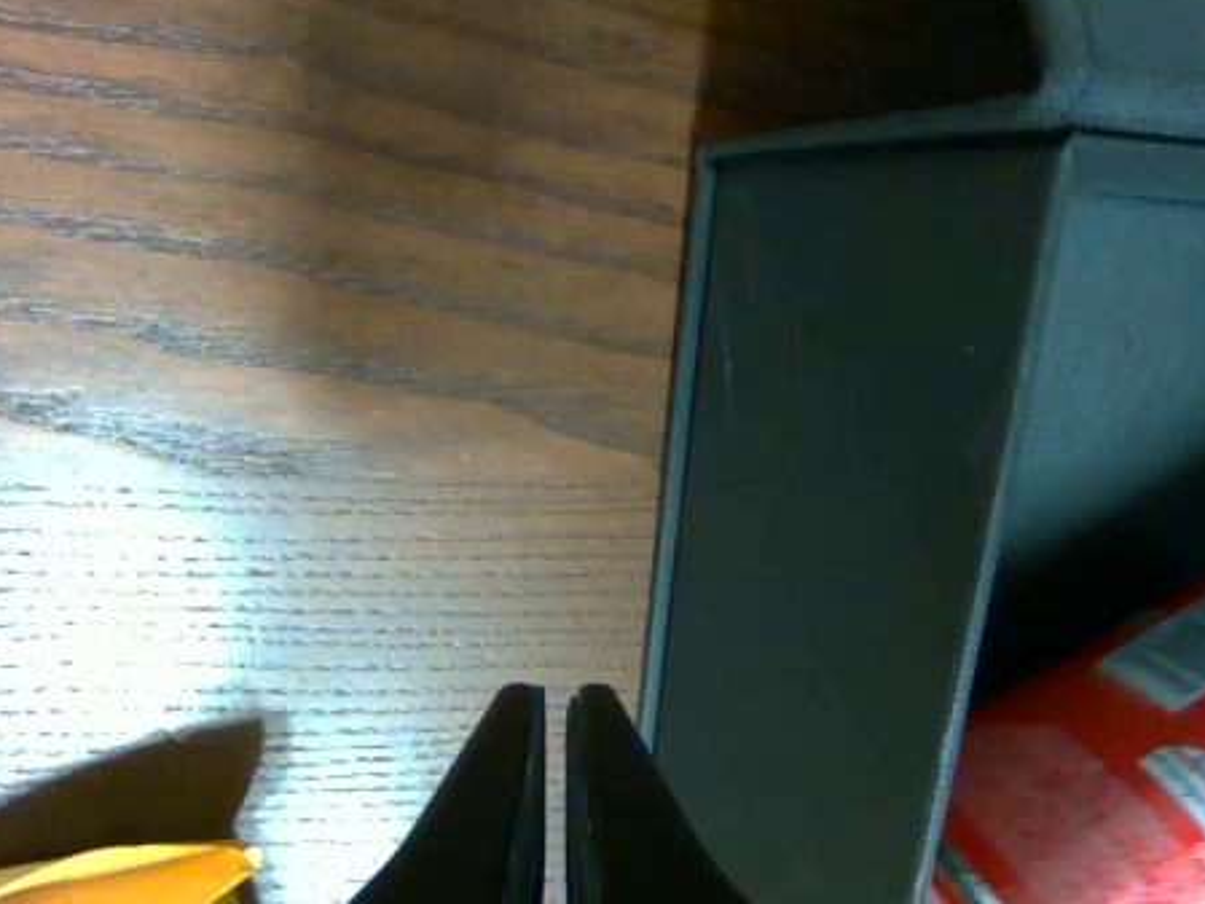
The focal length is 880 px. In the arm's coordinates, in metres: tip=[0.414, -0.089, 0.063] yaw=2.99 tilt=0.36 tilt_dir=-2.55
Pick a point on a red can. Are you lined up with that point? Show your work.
Red can: pixel (1179, 773)
Where the gripper would land: (440, 520)
Error right in the image ≈ 0.119 m
Error up in the image ≈ -0.036 m
Image right, in the arm's axes = (cos(yaw), sin(yaw)) = (cos(2.99), sin(2.99)) = (-0.989, 0.151)
Image up, in the arm's axes = (-sin(yaw), cos(yaw)) = (-0.151, -0.989)
Move = error right × image right + error up × image up = 0.119 × (-0.989, 0.151) + (-0.036) × (-0.151, -0.989) = (-0.112, 0.054) m
New position = tip + move = (0.414, -0.089) + (-0.112, 0.054) = (0.302, -0.035) m
Distance to move = √((-0.112)² + 0.054²) = 0.124 m
Lined up (within 0.02 m)? 0.124 ≥ 0.02, so no
